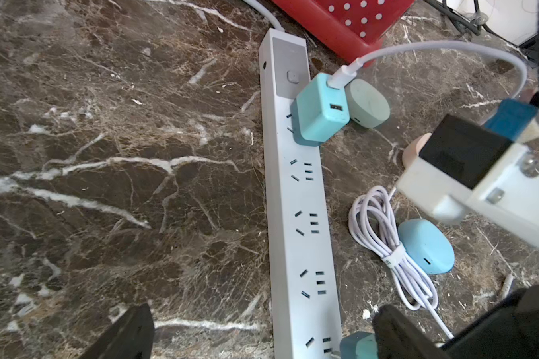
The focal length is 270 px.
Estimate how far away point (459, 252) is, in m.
0.323
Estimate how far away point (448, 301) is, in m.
0.290
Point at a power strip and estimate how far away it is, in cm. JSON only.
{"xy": [305, 296], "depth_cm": 19.4}
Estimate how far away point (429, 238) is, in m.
0.270
